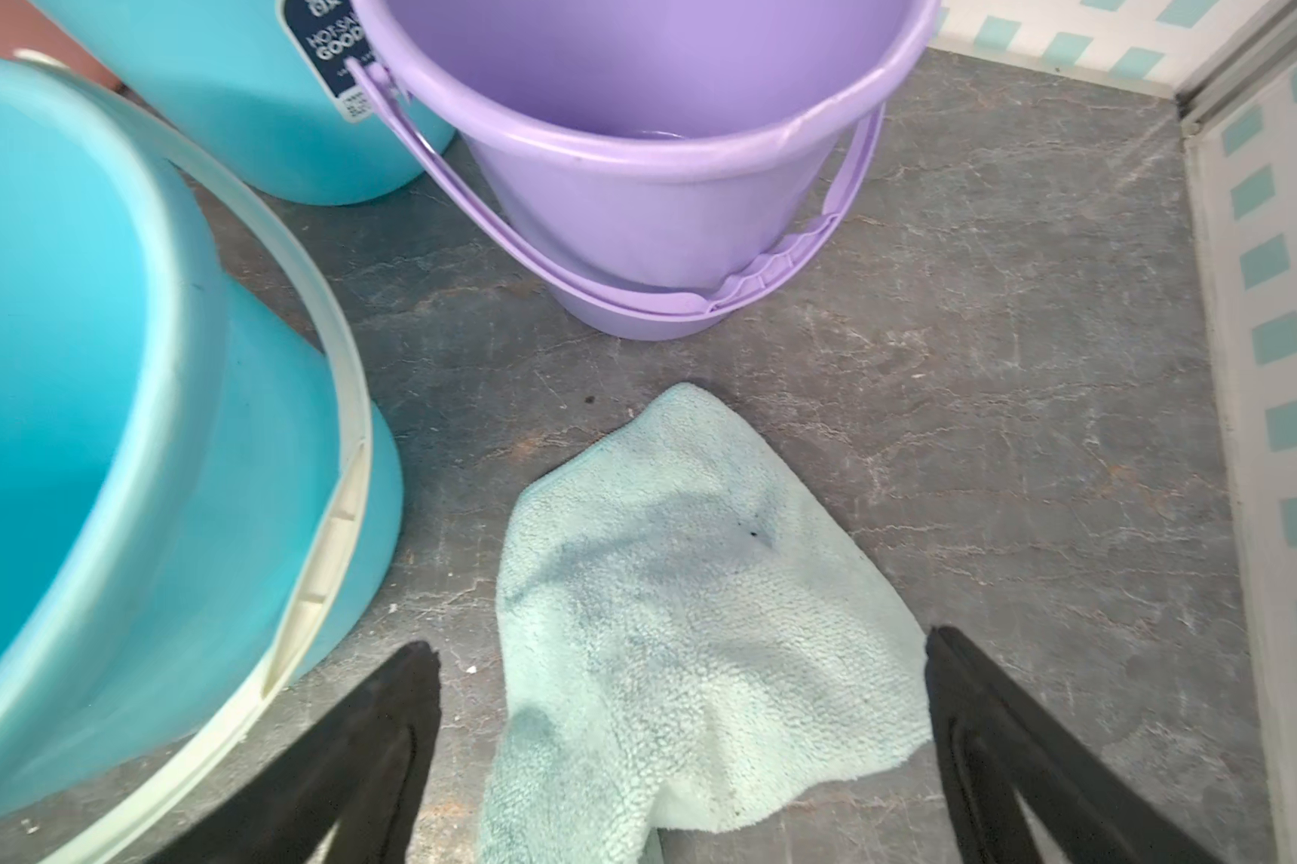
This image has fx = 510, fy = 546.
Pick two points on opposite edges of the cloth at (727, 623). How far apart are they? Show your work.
Actual span ≈ 22.3 cm
Edges: (497, 623), (917, 623)
Span in pixels = 917 − 497 = 420 px
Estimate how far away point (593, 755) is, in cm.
22.7
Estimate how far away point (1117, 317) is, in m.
0.356
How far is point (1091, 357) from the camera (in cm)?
34.5
